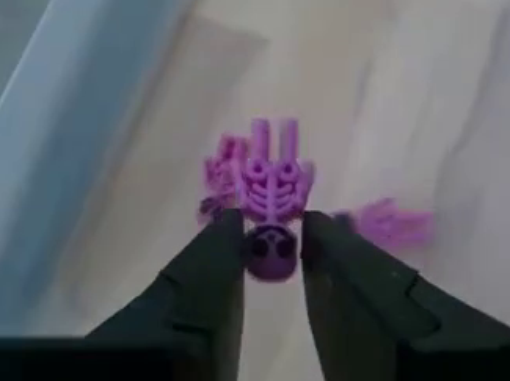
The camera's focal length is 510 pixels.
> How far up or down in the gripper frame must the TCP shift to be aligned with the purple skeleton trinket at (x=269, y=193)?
0.9 cm up.
